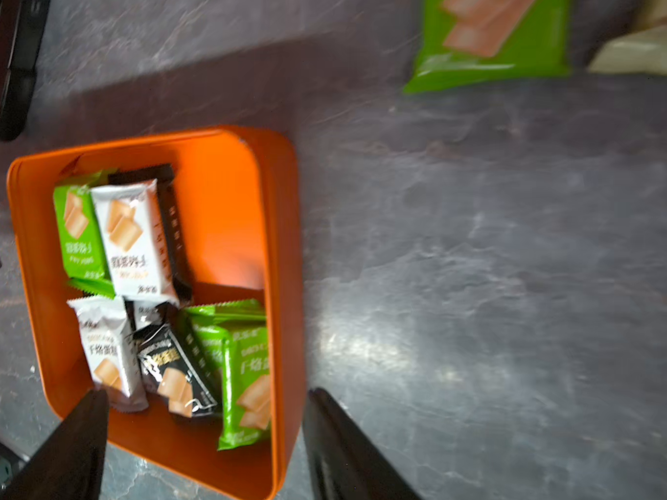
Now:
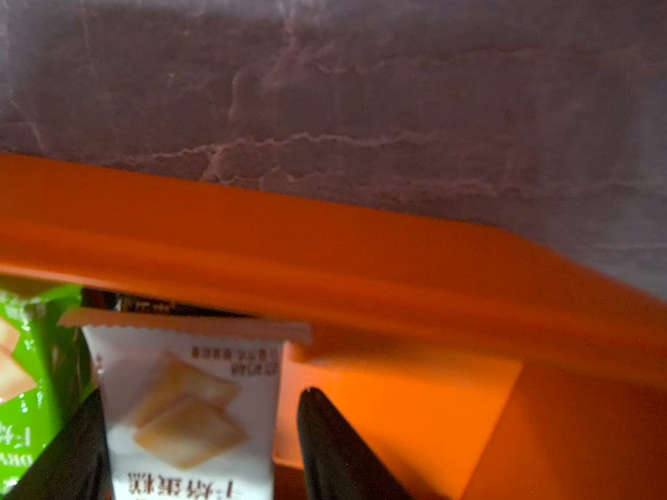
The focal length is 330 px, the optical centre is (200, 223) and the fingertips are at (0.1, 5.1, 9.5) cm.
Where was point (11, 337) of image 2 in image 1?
[81, 204]
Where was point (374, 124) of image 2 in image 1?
[199, 99]
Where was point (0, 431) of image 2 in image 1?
[82, 247]
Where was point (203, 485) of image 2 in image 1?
[134, 259]
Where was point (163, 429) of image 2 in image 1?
[117, 233]
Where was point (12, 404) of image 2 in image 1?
[84, 233]
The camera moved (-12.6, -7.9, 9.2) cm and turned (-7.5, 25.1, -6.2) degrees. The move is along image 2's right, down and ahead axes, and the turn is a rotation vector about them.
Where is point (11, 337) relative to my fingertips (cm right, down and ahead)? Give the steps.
In image 1: (81, 204)
Lens distortion: small
Corrected for the turn = (81, 204) rotated by (7.5, -25.1, 6.2) degrees = (-128, 118)
Disparity in y = 118 - 337 = -219 px
Pixels from centre = 118 - 223 = -105 px
Depth = (focal length * move down - pixels from centre * move ahead) / disparity = (330 * (-7.9) - (-105) * 9.2) / (-219) = (-2607 - (-966)) / (-219) = -1641 / (-219) = 7.5 cm
Right of the camera ≈ -4.3 cm
Down from the camera ≈ 2.4 cm
Offset = (right, down, depth) - fingertips = (-4.3, 2.4, 7.5) - (0.1, 5.1, 9.5) = (-4.4, -2.7, -2.0) cm
Between the fingers? no
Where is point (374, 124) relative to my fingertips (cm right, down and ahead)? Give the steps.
In image 1: (199, 99)
Lens distortion: small
Corrected for the turn = (199, 99) rotated by (7.5, -25.1, 6.2) degrees = (58, 23)
Disparity in x = 58 - 374 = -316 px
Pixels from centre = 58 - 200 = -142 px
Depth = (focal length * move right - pixels from centre * move ahead) / disparity = (330 * (-12.6) - (-142) * 9.2) / (-316) = (-4158 - (-1306.4)) / (-316) = -2851.6 / (-316) = 9.0 cm
Right of the camera ≈ 4.7 cm
Down from the camera ≈ -2.5 cm
Offset = (right, down, depth) - fingertips = (4.7, -2.5, 9.0) - (0.1, 5.1, 9.5) = (4.6, -7.6, -0.5) cm
Between the fingers? no
